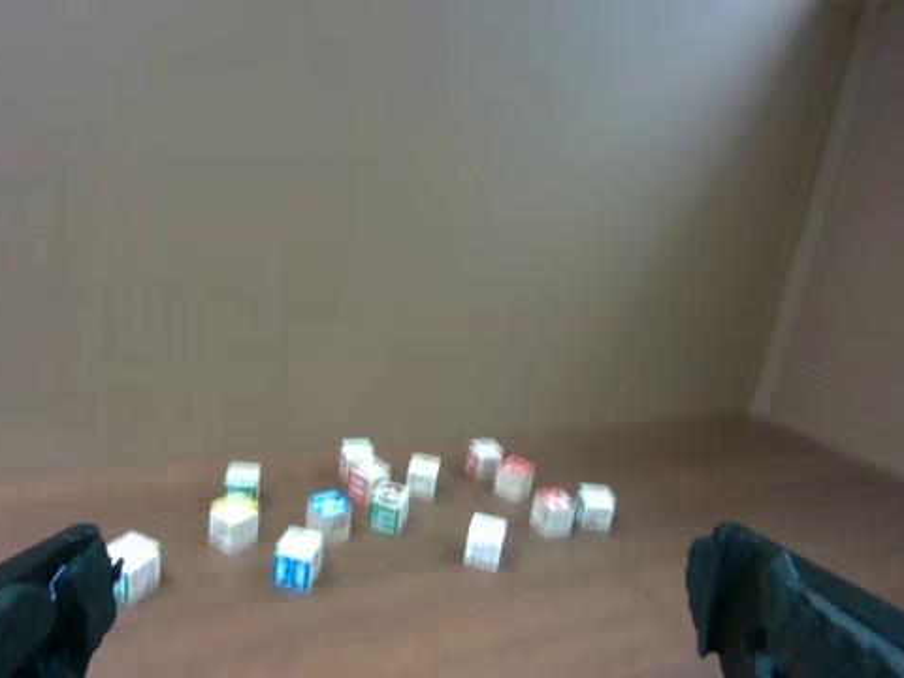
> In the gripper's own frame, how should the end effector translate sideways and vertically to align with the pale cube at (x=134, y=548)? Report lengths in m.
0.202 m to the left, then 0.262 m down
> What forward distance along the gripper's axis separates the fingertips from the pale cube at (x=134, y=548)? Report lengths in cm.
26.2 cm
